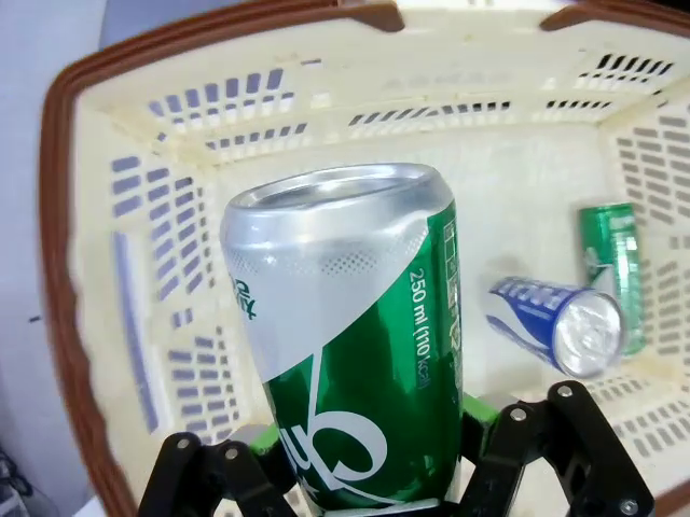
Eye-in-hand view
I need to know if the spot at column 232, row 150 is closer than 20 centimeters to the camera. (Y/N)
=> N.
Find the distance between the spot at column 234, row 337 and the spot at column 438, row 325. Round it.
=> It comes to 27 centimeters.
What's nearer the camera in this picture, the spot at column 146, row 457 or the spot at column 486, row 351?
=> The spot at column 146, row 457, it seems.
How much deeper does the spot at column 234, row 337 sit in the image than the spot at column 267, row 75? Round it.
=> Approximately 15 centimeters.
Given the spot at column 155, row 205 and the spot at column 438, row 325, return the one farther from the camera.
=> The more distant is the spot at column 155, row 205.
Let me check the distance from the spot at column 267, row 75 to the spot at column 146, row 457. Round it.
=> 19 centimeters
